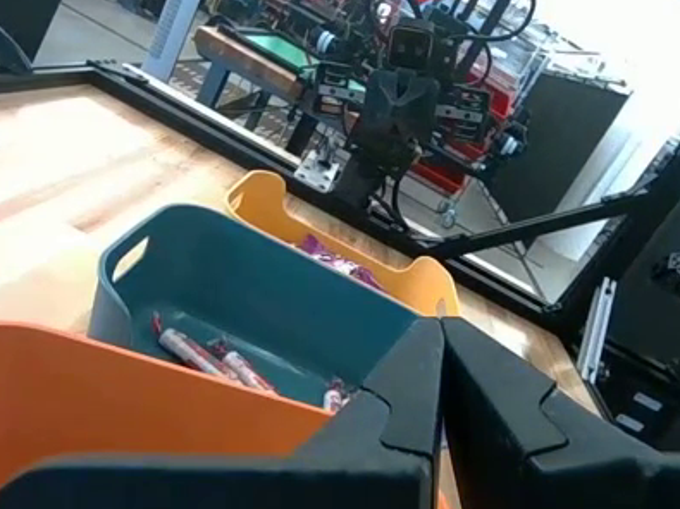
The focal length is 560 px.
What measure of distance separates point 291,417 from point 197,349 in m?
0.140

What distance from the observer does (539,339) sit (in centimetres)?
74.4

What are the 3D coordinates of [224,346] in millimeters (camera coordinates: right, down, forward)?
(-80, 64, 401)

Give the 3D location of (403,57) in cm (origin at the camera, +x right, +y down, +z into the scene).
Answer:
(6.8, -20.8, 58.2)

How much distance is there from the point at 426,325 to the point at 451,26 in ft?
2.014

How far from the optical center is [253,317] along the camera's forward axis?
41.3 centimetres

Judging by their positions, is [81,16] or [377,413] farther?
[81,16]

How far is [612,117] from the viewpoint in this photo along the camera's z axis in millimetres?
4114

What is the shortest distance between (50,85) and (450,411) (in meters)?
0.712

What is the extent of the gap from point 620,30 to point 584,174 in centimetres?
110.1

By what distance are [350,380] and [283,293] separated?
86 mm

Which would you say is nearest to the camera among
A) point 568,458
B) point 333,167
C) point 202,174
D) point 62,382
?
point 568,458

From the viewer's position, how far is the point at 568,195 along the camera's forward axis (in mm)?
4343

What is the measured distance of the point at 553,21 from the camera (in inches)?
159.18

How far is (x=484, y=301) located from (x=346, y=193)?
24.4 centimetres

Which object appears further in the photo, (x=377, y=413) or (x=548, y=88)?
(x=548, y=88)

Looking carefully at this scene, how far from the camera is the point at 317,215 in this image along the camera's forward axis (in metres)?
0.733

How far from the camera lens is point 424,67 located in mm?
584

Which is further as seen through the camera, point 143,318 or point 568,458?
point 143,318

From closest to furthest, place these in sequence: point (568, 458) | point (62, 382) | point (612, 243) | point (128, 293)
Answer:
point (568, 458) → point (62, 382) → point (128, 293) → point (612, 243)

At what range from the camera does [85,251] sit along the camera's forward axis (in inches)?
16.71

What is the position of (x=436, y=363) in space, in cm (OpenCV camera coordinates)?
(1.4, 1.6, 8.2)

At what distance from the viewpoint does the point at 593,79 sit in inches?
160.13
